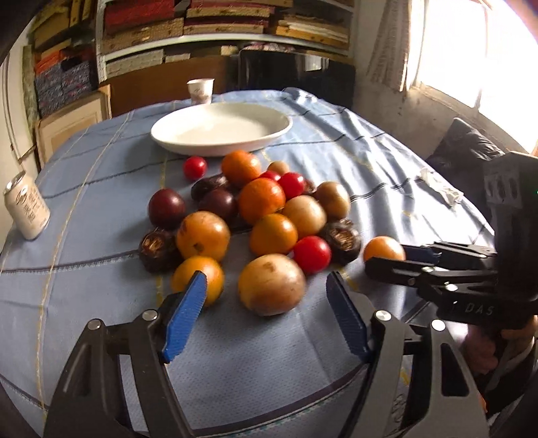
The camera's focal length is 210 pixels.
The depth of the orange fruit at pixel (273,235) relative to the paper cup, from the camera's perspective: closer.
The answer for where the paper cup is vertically in the image relative to the brown-tan fruit at pixel (271,282) is up.
With respect to the paper cup, the red tomato at pixel (312,254) is positioned to the right in the frame.
Seen from the camera, the offset of the red tomato at pixel (312,254) from the orange fruit at pixel (273,235) is 0.031 meters to the right, 0.015 meters down and 0.006 meters back.
toward the paper cup, the camera-relative depth direction for the brown-tan fruit at pixel (271,282): farther
